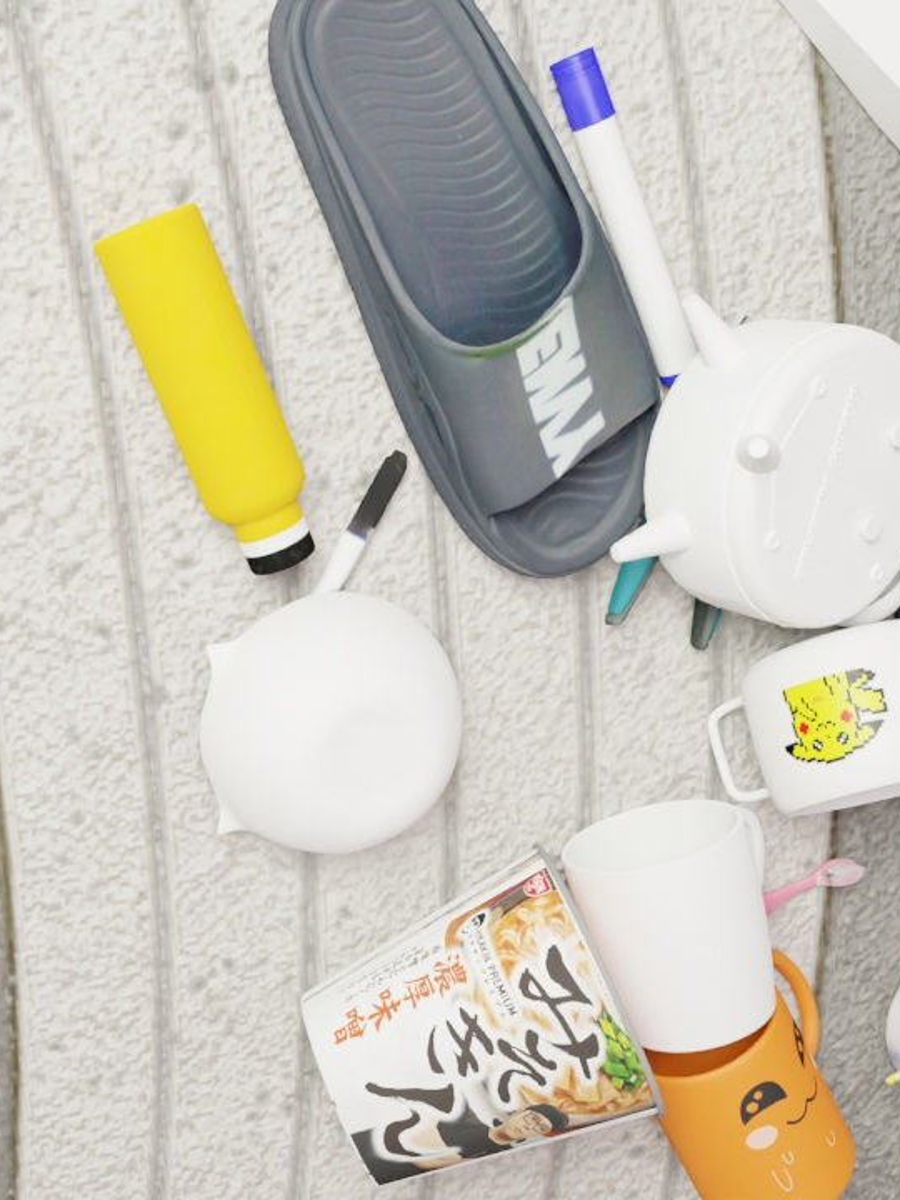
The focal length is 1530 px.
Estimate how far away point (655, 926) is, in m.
0.648
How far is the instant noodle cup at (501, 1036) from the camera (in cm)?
65.7
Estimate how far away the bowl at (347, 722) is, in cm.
63.3
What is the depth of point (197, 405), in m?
0.578
